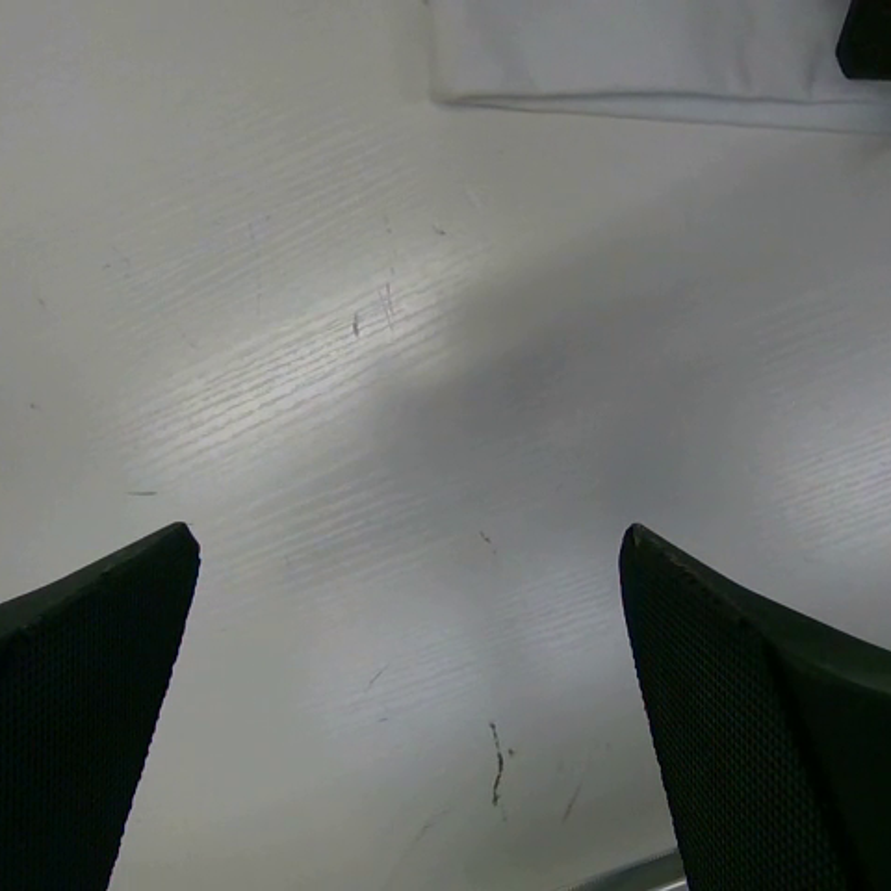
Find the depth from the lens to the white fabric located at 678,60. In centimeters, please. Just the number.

26.9

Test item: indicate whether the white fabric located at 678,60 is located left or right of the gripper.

right

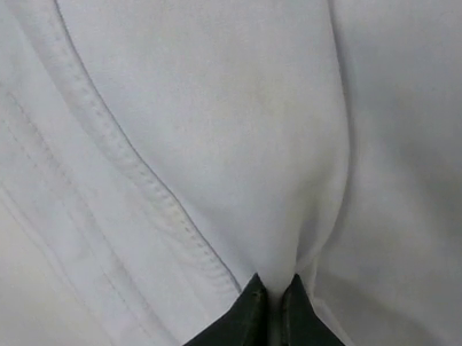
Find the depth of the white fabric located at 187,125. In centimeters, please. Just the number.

14.1

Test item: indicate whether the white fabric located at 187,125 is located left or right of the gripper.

left

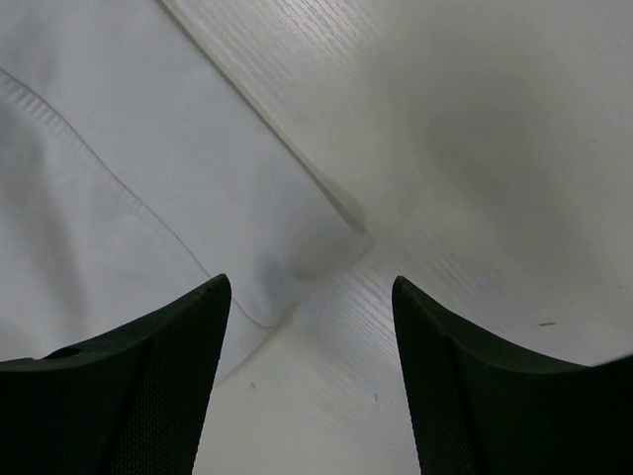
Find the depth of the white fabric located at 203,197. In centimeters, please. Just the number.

18.1

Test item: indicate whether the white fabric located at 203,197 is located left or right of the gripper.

left

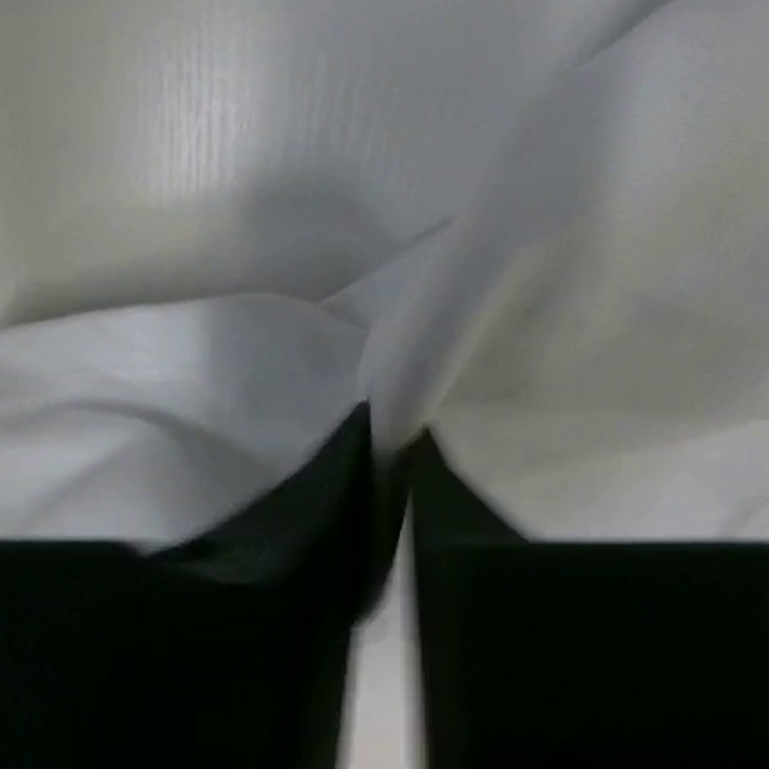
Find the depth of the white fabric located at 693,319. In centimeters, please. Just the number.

18.0

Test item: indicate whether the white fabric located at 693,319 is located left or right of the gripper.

right

